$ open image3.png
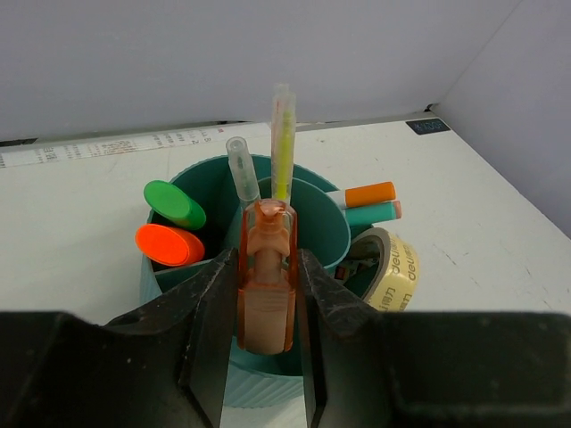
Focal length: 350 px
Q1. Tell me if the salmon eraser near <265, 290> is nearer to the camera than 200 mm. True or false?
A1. True.

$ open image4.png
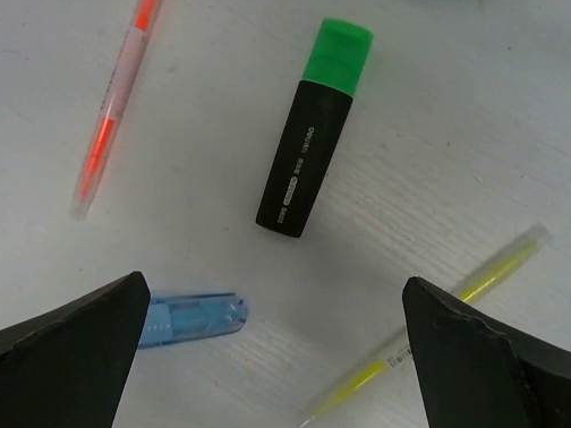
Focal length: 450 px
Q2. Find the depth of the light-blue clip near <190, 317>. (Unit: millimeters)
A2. It's about 218 mm away.

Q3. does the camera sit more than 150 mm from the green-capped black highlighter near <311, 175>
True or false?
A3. True.

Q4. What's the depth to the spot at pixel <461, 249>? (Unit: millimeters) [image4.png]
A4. 218 mm from the camera.

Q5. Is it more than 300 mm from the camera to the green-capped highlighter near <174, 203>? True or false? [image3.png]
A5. False.

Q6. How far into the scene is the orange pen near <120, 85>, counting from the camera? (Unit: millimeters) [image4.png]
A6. Looks like 234 mm.

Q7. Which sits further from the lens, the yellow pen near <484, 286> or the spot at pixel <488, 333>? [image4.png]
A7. The yellow pen near <484, 286> lies farther out.

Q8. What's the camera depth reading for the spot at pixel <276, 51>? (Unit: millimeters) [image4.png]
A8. It's about 232 mm away.

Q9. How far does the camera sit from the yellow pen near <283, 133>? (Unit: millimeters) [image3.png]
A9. Roughly 171 mm from the viewpoint.

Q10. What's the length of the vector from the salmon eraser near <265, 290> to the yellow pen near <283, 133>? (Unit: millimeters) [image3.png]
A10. About 77 mm apart.

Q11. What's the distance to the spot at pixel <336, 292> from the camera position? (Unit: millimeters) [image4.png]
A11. Around 223 mm.

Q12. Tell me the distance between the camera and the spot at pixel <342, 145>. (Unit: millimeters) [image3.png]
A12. Close to 469 mm.

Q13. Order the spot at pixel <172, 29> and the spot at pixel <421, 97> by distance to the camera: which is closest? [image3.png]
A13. The closer one is the spot at pixel <172, 29>.

